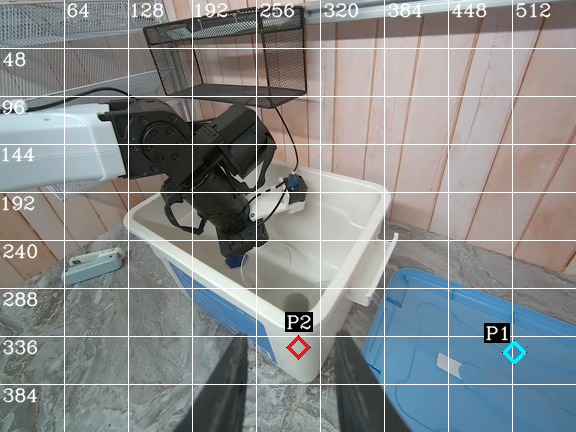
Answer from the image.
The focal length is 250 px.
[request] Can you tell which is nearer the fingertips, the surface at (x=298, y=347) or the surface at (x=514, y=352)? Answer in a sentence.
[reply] The surface at (x=298, y=347) is nearer.
